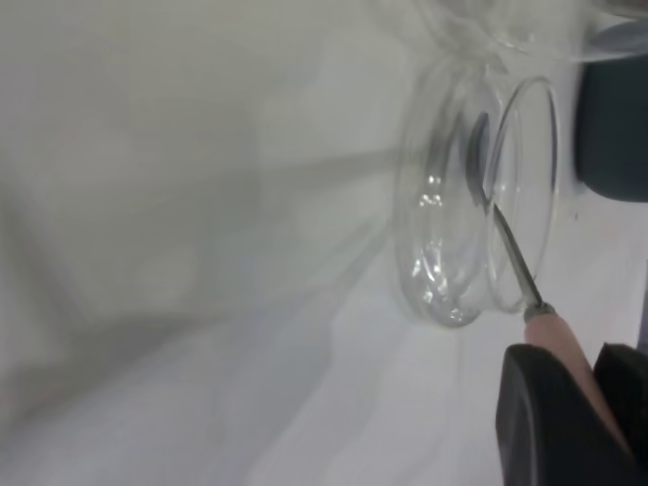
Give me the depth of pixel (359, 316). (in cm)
approximately 17.7 cm

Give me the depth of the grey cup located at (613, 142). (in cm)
approximately 32.6 cm

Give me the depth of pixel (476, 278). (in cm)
approximately 25.1 cm

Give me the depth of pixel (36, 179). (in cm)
approximately 9.0 cm

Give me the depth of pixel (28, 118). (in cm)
approximately 8.7 cm

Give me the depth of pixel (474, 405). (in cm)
approximately 27.7 cm

